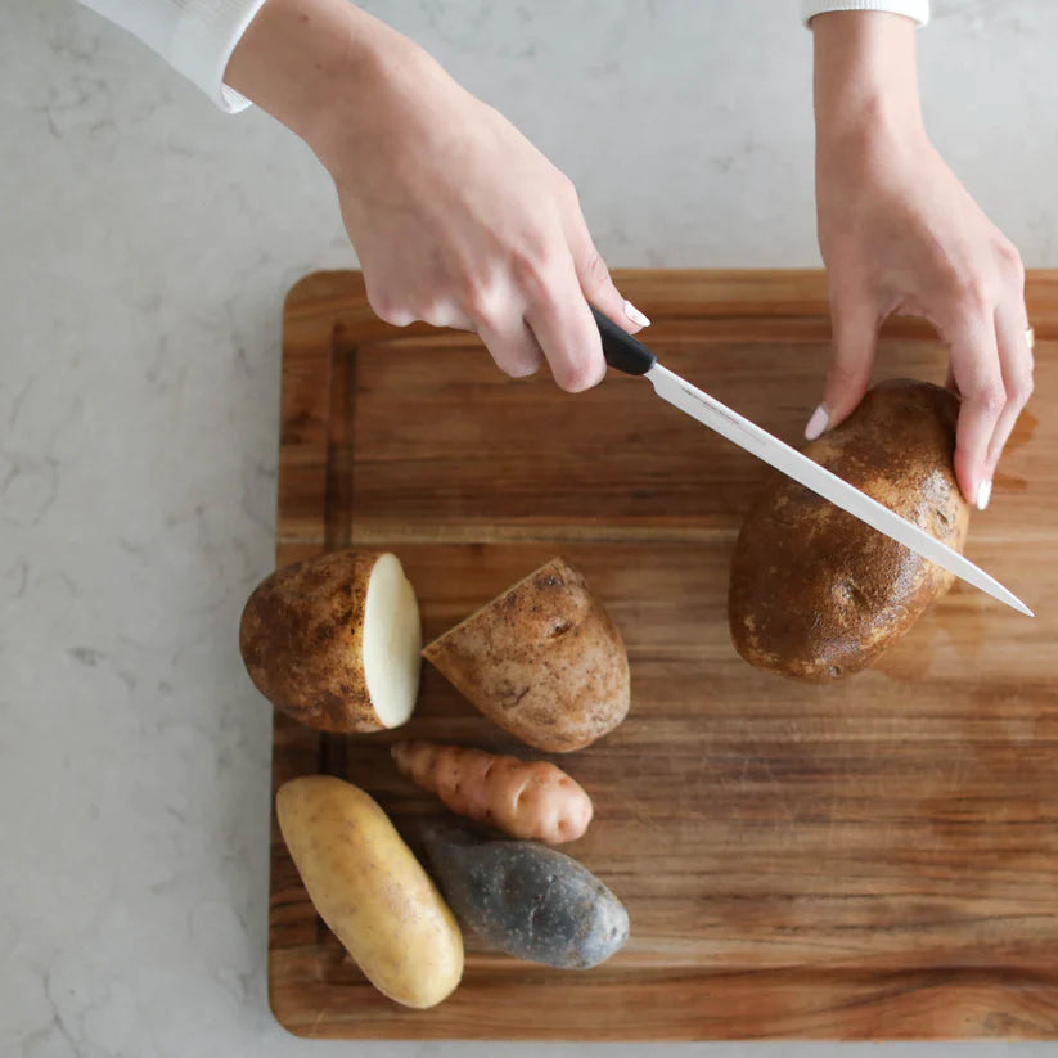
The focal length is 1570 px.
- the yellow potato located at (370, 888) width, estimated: 5.1 cm.
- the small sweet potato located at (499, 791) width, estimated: 3.4 cm.
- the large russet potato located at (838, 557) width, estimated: 9.1 cm.
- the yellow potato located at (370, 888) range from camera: 73.0 cm.
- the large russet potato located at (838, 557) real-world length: 14.9 cm.
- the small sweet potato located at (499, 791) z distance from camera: 74.5 cm.
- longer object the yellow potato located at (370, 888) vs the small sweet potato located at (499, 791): The yellow potato.
